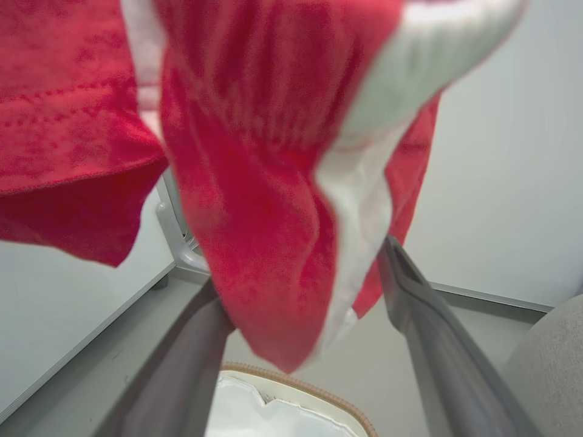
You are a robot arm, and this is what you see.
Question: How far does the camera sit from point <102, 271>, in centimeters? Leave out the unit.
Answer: 61.2

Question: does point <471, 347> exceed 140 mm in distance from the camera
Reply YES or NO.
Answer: NO.

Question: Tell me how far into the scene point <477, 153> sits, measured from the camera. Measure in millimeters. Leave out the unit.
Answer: 517

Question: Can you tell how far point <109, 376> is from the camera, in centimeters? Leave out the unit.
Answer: 62.9

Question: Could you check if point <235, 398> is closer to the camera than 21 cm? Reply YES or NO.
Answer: NO.

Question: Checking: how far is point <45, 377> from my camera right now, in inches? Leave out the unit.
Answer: 21.5

